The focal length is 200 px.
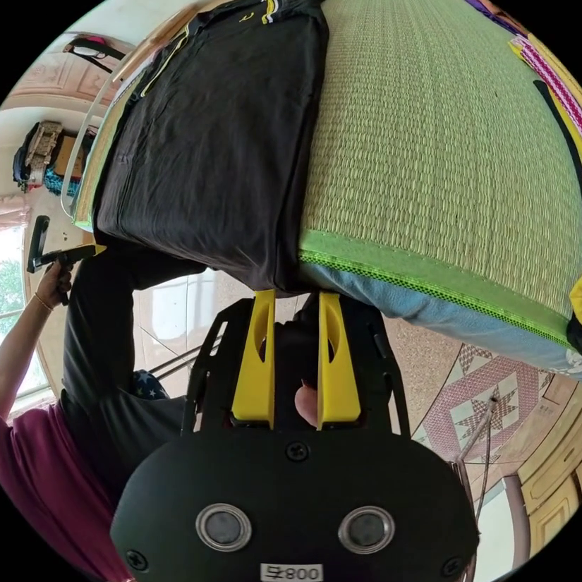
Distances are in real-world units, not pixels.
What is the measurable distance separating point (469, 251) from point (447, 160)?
0.231ft

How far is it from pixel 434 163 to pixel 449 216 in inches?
1.70

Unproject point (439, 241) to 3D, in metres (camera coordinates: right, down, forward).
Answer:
(0.098, -0.034, 0.106)

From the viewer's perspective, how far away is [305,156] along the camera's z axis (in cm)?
13.9

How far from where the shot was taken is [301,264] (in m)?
0.16

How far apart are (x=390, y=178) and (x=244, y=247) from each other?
12.9 cm

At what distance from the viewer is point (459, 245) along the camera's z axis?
100mm

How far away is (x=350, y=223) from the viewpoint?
13.0 cm

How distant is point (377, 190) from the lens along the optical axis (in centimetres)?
12.1

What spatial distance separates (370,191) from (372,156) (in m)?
0.03

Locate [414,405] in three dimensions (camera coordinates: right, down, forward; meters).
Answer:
(0.504, 0.469, 0.625)

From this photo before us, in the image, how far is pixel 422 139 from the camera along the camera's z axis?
4.11 inches

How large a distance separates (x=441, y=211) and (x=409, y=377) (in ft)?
2.46

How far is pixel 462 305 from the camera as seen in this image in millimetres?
107

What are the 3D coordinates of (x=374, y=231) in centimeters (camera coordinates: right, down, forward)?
(5.6, -4.1, 12.4)

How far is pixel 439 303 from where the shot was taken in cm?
11.7

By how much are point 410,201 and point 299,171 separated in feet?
0.28

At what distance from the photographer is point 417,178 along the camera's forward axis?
10.9 centimetres
